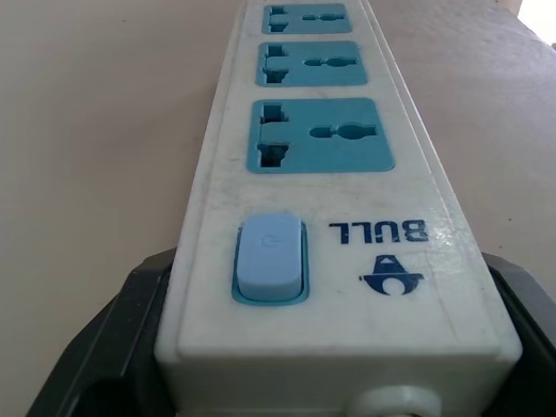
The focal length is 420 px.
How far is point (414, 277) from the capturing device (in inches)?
2.79

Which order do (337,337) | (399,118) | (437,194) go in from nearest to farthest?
(337,337), (437,194), (399,118)

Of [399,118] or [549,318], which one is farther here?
[399,118]

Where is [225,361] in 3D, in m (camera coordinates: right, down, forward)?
(-0.008, 0.023, 0.062)

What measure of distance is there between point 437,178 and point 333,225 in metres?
0.028

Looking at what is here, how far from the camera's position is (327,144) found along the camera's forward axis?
0.102 metres

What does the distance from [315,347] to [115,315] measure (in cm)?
3.3

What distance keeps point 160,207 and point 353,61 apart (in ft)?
0.260

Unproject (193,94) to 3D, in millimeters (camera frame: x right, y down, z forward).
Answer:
(-38, -52, 193)

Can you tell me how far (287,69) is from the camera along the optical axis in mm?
134

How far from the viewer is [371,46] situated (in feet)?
0.486

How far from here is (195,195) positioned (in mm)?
90

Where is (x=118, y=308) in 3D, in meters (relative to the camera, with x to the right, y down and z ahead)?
(-0.027, 0.017, 0.070)

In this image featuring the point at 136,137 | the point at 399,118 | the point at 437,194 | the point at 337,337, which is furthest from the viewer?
the point at 136,137

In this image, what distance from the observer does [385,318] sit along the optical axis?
2.56 inches

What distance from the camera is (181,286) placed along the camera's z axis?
0.071 meters

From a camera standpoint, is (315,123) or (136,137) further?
(136,137)

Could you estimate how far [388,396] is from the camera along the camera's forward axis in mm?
66

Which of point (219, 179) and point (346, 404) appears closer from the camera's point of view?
point (346, 404)

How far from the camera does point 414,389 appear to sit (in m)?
0.066

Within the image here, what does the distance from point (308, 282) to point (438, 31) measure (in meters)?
0.219

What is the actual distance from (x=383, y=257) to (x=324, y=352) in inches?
0.83

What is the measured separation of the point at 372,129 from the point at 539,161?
81 millimetres
